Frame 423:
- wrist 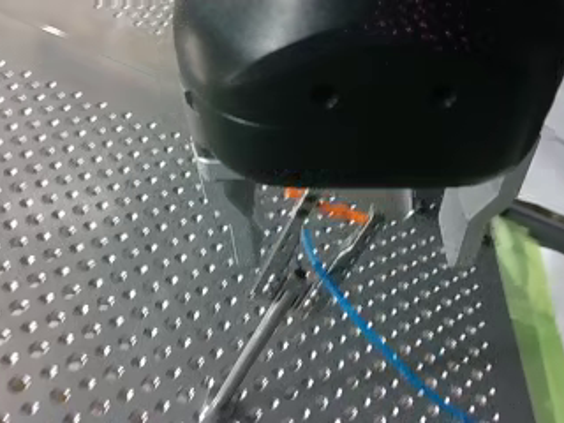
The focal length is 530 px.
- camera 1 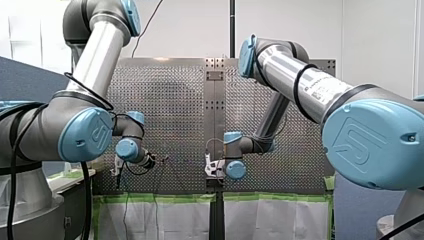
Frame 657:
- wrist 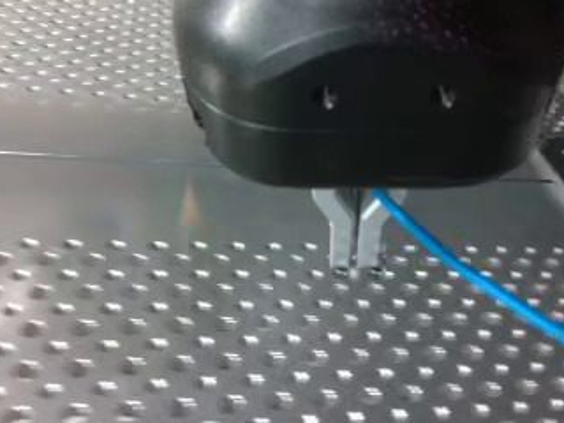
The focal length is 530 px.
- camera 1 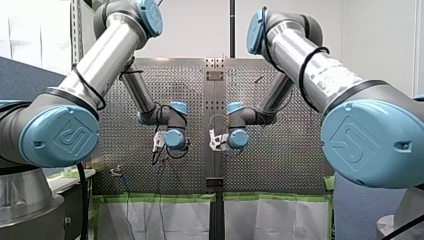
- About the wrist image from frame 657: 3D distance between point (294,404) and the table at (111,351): 8 cm
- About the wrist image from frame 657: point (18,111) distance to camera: 34 cm
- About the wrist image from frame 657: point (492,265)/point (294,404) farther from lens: Point (492,265)
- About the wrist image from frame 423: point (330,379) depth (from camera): 34 cm
